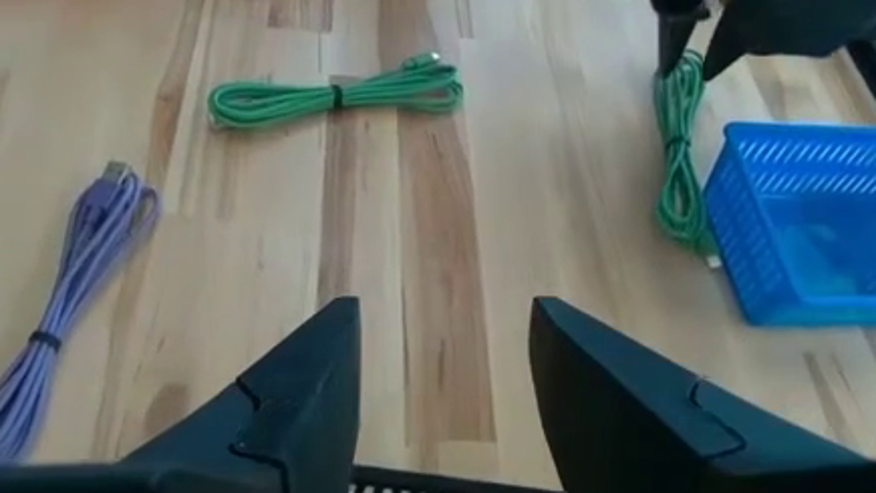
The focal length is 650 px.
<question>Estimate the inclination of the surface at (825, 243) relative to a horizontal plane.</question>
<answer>3°</answer>
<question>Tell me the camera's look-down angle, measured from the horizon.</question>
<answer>58°</answer>
